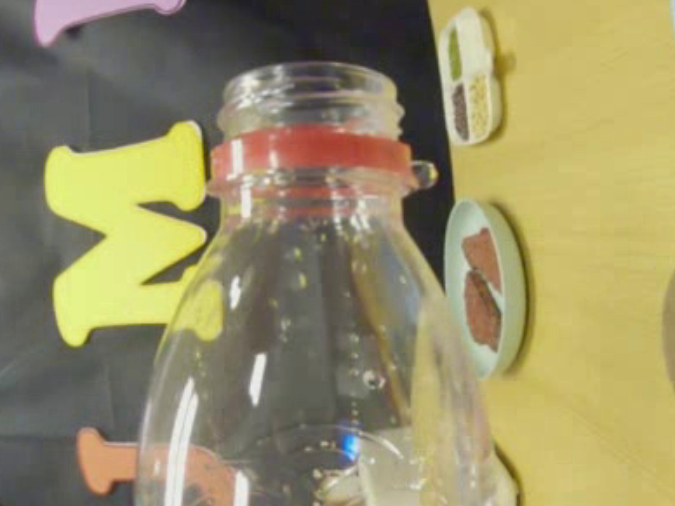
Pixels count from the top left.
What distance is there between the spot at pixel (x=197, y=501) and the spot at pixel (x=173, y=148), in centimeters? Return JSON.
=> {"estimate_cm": 81.5}
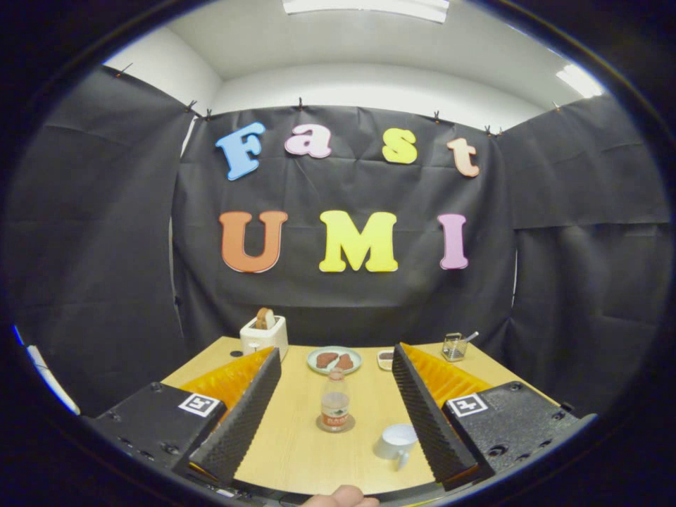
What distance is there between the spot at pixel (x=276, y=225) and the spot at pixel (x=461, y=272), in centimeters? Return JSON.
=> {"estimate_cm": 90.1}
